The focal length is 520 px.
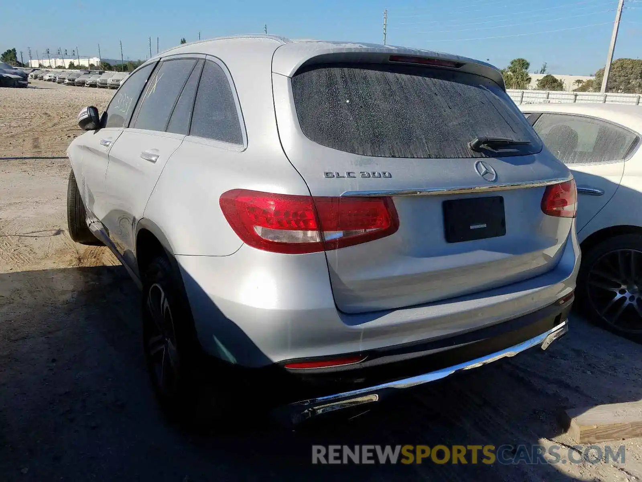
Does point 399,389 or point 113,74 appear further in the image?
point 113,74

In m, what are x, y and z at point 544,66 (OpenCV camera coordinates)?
(31.58, -24.55, 73.69)

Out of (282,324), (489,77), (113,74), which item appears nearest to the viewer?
(282,324)

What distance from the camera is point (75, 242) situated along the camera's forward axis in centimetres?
549

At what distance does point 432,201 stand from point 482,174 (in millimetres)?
298

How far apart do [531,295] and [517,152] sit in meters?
0.67

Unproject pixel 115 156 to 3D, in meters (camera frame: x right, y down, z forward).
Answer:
(-1.34, -0.55, 3.41)

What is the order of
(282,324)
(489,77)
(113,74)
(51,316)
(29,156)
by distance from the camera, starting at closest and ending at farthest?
(282,324) → (489,77) → (51,316) → (29,156) → (113,74)

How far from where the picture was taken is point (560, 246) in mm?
2598

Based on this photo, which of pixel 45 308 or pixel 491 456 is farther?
pixel 45 308

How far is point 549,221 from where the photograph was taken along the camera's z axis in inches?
98.7

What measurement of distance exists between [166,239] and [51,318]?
1.95m

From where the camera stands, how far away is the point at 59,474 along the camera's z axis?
231 centimetres

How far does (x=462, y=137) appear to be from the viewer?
2328mm

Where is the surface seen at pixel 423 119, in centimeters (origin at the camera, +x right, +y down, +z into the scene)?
(45, -52, 226)

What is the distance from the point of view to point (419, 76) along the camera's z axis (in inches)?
94.2

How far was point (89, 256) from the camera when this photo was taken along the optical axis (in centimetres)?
517

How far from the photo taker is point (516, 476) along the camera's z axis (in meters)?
2.41

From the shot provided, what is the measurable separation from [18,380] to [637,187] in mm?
4204

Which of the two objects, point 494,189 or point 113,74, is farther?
point 113,74

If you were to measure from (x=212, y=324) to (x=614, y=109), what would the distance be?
3775mm

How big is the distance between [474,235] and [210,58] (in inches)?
64.0

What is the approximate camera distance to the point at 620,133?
157 inches
